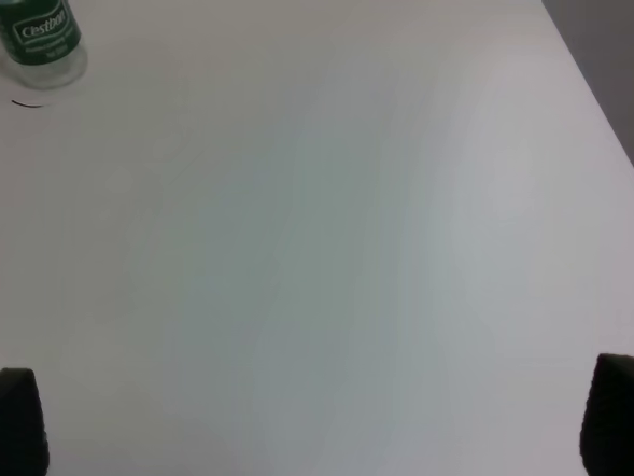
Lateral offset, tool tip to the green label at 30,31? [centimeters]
left 17.6 cm

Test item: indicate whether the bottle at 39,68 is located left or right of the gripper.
left

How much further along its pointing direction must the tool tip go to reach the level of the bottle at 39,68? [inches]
15.7 in

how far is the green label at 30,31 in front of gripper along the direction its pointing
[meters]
0.381 m

